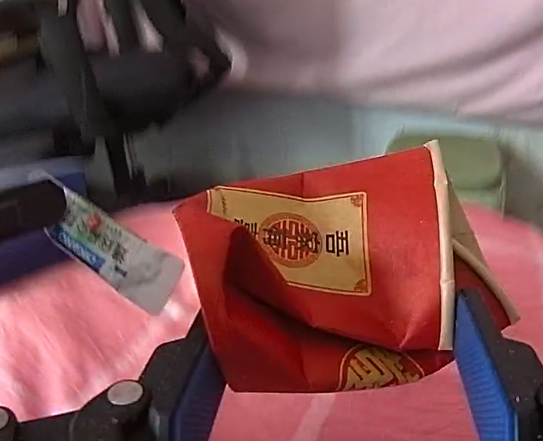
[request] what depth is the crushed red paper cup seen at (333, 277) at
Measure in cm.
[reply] Roughly 10.9 centimetres
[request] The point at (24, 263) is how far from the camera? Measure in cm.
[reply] Roughly 31.1 centimetres
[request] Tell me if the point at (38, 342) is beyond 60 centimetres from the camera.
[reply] No
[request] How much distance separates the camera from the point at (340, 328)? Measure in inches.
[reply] Roughly 4.1 inches
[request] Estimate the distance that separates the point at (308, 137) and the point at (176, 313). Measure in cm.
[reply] Roughly 92.5 centimetres
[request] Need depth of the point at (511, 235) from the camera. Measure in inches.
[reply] Roughly 11.0 inches
